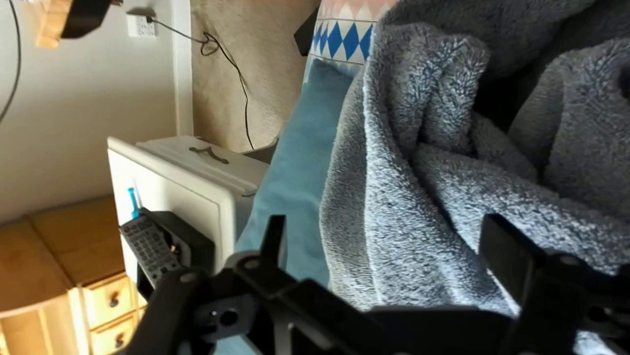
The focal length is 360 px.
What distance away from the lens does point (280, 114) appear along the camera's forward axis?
1.325m

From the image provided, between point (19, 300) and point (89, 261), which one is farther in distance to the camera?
point (89, 261)

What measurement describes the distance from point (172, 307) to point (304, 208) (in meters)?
0.309

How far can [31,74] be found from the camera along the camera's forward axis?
1.263 meters

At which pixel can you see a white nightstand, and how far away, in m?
(172, 182), 0.615 m

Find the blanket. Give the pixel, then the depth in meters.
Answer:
(413, 196), 0.183 meters

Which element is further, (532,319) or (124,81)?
(124,81)

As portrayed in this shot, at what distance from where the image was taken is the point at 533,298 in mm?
91

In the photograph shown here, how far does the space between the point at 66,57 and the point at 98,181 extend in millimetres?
495

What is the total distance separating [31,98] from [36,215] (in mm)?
438

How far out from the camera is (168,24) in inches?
59.57

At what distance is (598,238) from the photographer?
14.2 centimetres

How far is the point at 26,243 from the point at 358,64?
4.529 feet

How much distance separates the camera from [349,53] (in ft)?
1.355

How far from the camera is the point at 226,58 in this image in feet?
4.727

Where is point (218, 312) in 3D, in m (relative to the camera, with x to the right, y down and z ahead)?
(-0.031, 0.041, 0.111)

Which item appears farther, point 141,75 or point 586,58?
point 141,75

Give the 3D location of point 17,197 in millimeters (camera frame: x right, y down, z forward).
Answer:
(-1118, 65, 1347)

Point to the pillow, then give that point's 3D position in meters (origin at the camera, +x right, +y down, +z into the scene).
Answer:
[305, 162], at (-0.014, -0.019, 0.402)

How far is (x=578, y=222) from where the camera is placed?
0.481ft
